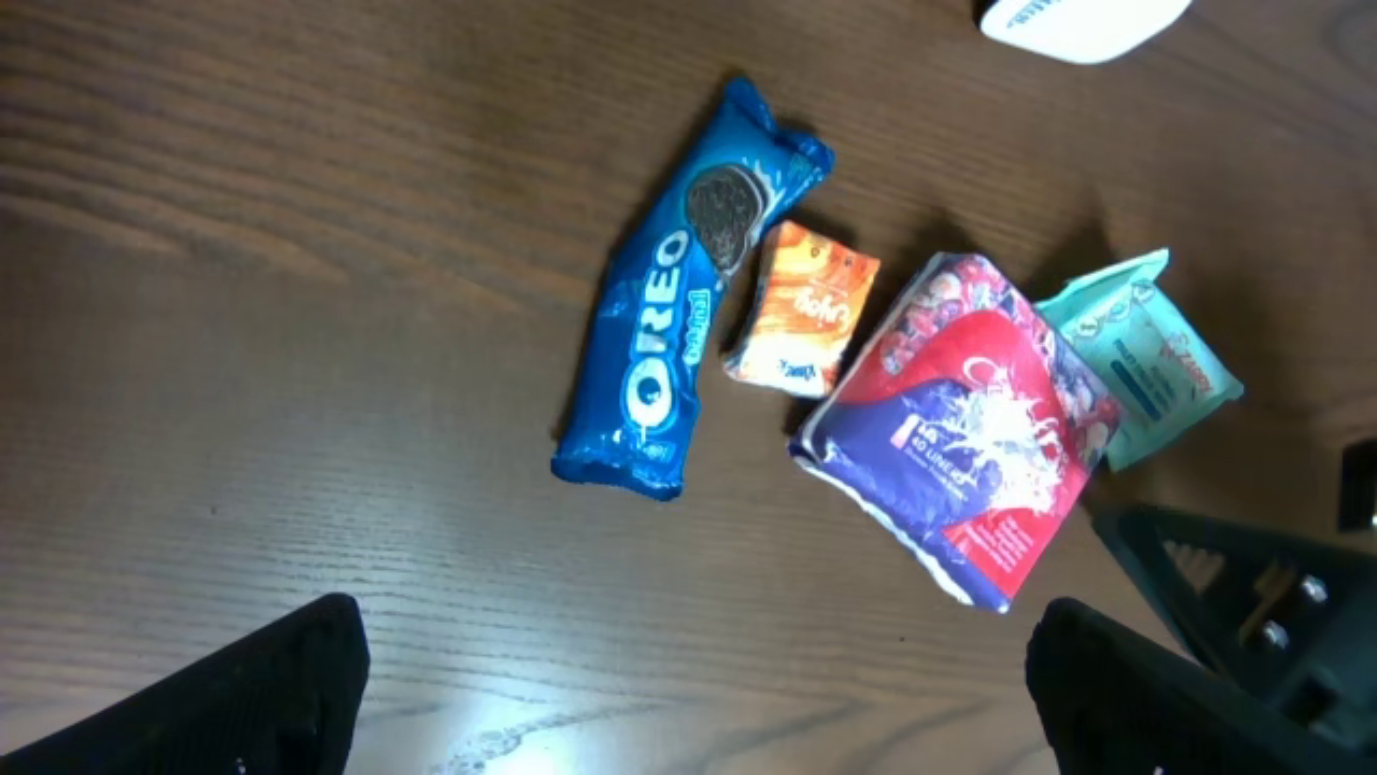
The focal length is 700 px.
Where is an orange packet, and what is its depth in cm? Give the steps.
Location: (814, 280)
Endpoints: (773, 386), (827, 240)
Span in the image = √((827 - 773)² + (386 - 240)²) = 156 px
Actual span ≈ 7.0 cm
Distance = focal length · actual span / span in the image = 700 · 7.0 / 156 = 31.4 cm
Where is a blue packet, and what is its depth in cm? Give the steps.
Location: (754, 168)
Endpoints: (596, 483), (769, 112)
Span in the image = √((769 - 596)² + (483 - 112)²) = 409 px
Actual span ≈ 18.7 cm
Distance = focal length · actual span / span in the image = 700 · 18.7 / 409 = 32.0 cm
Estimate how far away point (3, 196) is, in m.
0.26
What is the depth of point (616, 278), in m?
0.31
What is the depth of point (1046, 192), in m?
0.39
